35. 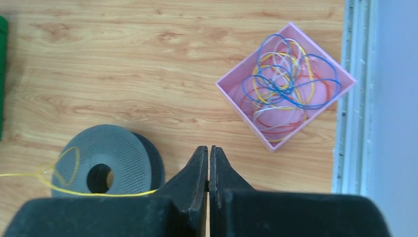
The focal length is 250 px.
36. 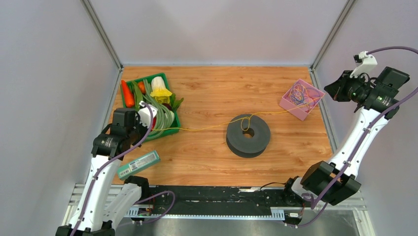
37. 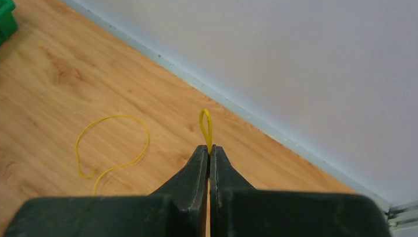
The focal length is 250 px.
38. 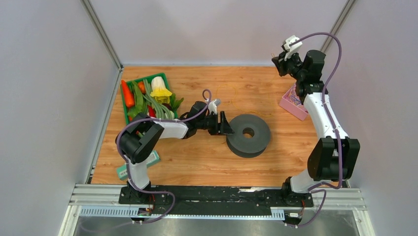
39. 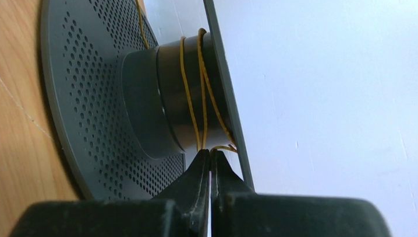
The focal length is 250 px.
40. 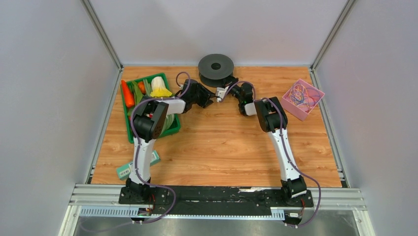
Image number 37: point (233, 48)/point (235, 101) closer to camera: point (233, 48)
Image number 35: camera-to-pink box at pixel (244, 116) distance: 41.4 centimetres
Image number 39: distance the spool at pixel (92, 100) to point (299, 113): 22.0 centimetres
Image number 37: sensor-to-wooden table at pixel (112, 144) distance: 45.3 centimetres
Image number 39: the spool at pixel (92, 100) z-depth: 12.5 centimetres
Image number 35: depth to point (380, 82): 45.5 centimetres
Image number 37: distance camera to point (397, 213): 50.2 centimetres
